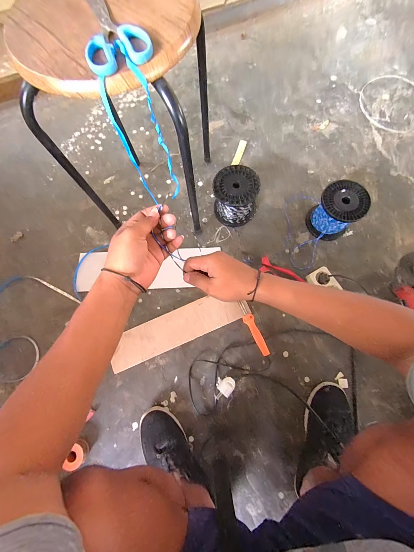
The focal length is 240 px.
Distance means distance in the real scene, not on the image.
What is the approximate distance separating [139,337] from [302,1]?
1.496m

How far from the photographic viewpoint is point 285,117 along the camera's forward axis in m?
0.836

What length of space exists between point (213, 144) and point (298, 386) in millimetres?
807

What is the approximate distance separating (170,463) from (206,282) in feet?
1.505

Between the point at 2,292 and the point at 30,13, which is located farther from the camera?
the point at 2,292

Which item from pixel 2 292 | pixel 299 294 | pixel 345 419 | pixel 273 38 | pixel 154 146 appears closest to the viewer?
pixel 299 294

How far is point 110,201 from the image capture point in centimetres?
77.2

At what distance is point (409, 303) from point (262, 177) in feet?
1.799

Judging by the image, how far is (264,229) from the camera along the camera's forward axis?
72.8 centimetres

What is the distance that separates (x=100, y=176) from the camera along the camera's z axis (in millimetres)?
804

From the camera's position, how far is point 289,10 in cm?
98.5

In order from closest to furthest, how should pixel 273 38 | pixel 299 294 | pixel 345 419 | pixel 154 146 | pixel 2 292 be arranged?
pixel 299 294
pixel 345 419
pixel 2 292
pixel 154 146
pixel 273 38

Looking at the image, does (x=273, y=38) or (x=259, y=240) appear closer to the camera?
(x=259, y=240)

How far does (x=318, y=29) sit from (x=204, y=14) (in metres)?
0.460

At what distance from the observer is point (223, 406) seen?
0.604 meters

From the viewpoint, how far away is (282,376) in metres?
0.614

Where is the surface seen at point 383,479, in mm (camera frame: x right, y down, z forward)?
(198, 228, 263)

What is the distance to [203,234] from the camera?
0.728 metres

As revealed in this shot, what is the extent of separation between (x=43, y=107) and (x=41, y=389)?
112.7 centimetres

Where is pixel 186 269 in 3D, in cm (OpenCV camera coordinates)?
(-3.4, -1.1, 38.2)

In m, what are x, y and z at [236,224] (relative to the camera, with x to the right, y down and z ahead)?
(0.089, -0.159, 0.720)

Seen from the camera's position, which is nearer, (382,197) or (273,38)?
(382,197)

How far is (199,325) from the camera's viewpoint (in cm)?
64.0
